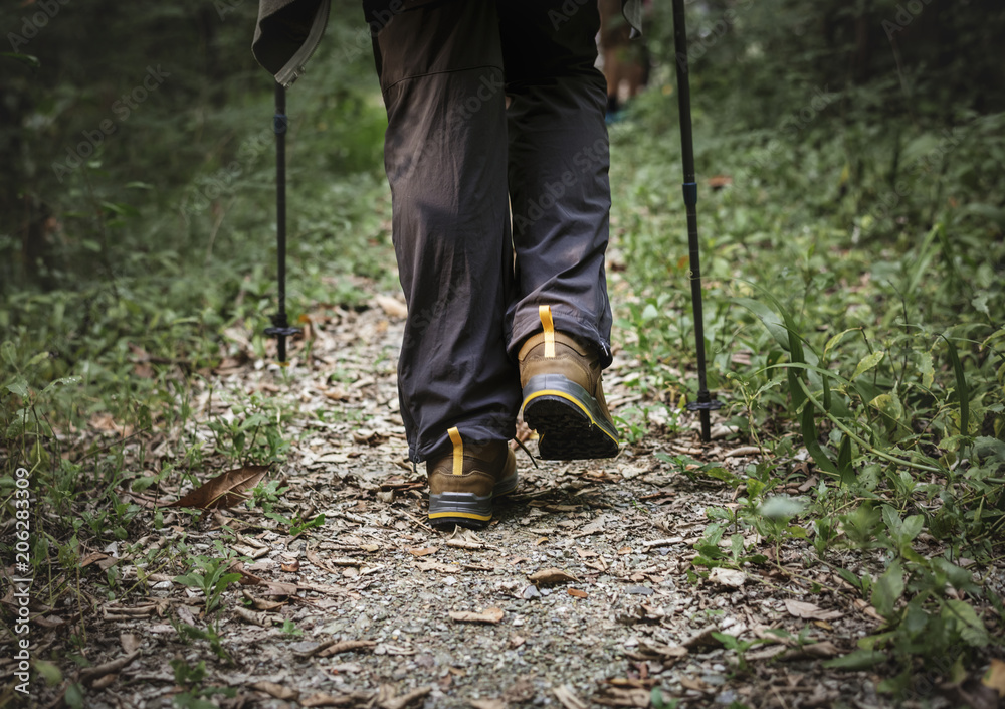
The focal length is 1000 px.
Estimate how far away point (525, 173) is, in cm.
137.1
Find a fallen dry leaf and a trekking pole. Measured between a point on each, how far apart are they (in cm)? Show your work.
Fallen dry leaf: pixel (223, 489), depth ~ 141.2 cm
Trekking pole: pixel (281, 220), depth ~ 176.3 cm
Offset across the image ~ 42.4 cm
Depth offset = 176.3 - 141.2 = 35.1 cm
Total distance = sqrt(offset across the image**2 + depth offset**2) = sqrt(42.4**2 + 35.1**2) = 55.0 cm
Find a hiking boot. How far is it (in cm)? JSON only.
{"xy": [564, 396], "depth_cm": 122.4}
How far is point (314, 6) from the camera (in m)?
1.331
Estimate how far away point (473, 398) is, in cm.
131.9
